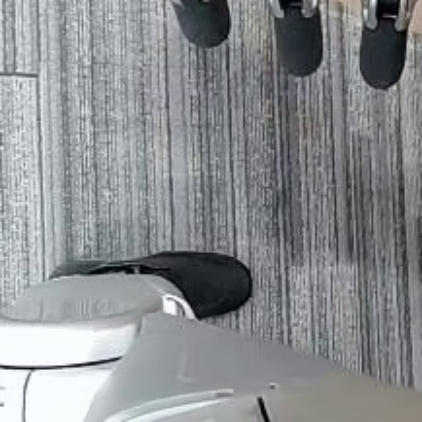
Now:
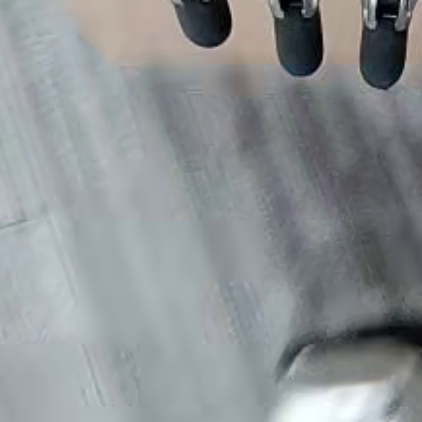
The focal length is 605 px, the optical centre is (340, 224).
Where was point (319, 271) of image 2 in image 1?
[301, 224]
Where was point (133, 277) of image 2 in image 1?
[108, 170]
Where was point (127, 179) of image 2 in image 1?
[131, 66]
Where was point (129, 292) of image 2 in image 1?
[99, 184]
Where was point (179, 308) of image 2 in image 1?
[149, 217]
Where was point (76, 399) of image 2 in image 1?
[9, 280]
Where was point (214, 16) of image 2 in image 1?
on the gripper
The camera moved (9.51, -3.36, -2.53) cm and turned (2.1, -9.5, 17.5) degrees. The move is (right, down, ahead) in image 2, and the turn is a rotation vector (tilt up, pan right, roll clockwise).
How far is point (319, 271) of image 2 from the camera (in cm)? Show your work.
In image 1: (301, 224)
Lens distortion: small
With the camera's turn undone = (301, 224) rotated by (-2.1, 9.5, -17.5) degrees = (405, 242)
Disparity in x = 405 − 319 = 86 px
Pixels from centre = 405 − 340 = 65 px
Depth = (focal length × move right − pixels from centre × move ahead) ÷ disparity = (605 × 9.51 − 65 × (-2.53)) ÷ 86 = (5753.55 − (-164.45)) ÷ 86 = 5918 ÷ 86 = 68.8 cm
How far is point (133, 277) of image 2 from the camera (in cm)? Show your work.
In image 1: (108, 170)
Lens distortion: small
With the camera's turn undone = (108, 170) rotated by (-2.1, 9.5, -17.5) degrees = (214, 248)
Disparity in x = 214 − 133 = 81 px
Pixels from centre = 214 − 340 = -126 px
Depth = (focal length × move right − pixels from centre × move ahead) ÷ disparity = (605 × 9.51 − (-126) × (-2.53)) ÷ 81 = (5753.55 − 318.78) ÷ 81 = 5434.77 ÷ 81 = 67.1 cm
